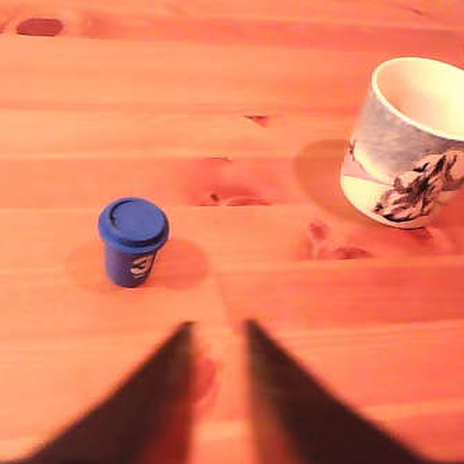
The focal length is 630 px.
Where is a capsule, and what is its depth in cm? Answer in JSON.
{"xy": [134, 240], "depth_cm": 31.1}
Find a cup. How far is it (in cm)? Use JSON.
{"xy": [424, 141], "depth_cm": 35.8}
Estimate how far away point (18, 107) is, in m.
0.431
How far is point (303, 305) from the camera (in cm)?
35.4
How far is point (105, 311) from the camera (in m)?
0.329
